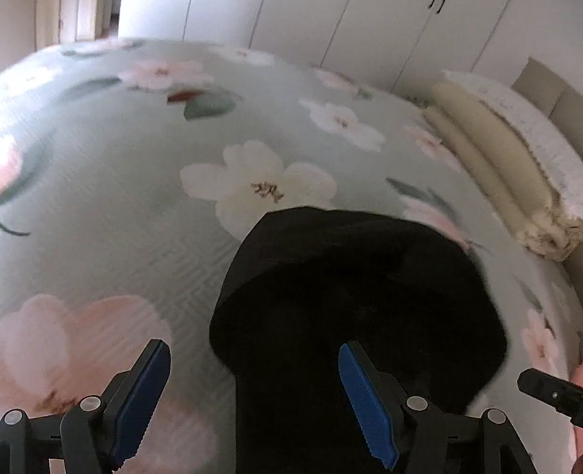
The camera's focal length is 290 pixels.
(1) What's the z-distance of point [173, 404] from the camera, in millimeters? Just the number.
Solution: 164
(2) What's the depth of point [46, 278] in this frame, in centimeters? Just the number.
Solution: 17.9
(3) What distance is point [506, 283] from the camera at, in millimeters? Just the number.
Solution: 456
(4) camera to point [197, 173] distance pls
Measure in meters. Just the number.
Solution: 0.324
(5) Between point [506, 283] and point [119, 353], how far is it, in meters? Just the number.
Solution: 0.618
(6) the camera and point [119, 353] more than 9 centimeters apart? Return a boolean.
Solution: true
